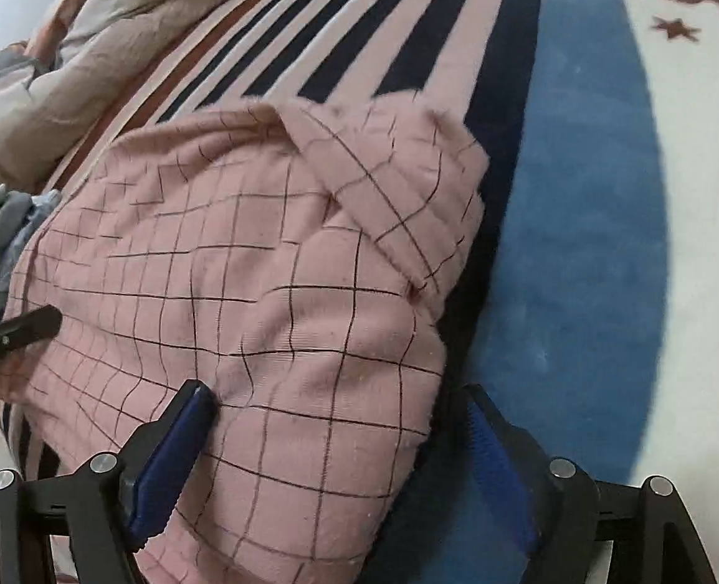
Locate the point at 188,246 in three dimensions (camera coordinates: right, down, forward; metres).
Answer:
(-0.064, -0.017, 0.133)

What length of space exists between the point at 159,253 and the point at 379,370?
10.6cm

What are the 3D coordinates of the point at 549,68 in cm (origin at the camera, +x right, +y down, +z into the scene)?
(10.8, -12.2, 16.7)

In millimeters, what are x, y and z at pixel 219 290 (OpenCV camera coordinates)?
(-46, 0, 120)

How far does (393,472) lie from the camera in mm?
87

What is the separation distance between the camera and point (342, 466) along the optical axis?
0.275 ft

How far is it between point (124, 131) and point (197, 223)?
1.278 ft

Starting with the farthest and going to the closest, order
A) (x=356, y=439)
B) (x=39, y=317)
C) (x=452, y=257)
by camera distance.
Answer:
(x=39, y=317) > (x=452, y=257) > (x=356, y=439)

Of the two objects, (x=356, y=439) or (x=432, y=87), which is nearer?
(x=356, y=439)

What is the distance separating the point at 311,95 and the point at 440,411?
8.58 inches

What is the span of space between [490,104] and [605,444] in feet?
0.530

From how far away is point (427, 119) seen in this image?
11.9cm

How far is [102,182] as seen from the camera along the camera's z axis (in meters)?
0.178

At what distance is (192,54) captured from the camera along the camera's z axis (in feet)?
1.412

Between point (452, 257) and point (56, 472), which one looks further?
point (56, 472)

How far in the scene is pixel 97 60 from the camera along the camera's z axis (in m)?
0.425

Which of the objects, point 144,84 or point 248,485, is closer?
point 248,485

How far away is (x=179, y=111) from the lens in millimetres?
332

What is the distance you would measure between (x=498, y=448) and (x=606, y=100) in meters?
0.170

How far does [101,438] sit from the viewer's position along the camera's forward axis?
0.128m

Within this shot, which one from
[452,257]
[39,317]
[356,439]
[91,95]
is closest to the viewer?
[356,439]

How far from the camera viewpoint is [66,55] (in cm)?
44.6

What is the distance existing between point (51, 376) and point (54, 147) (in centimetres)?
51.5
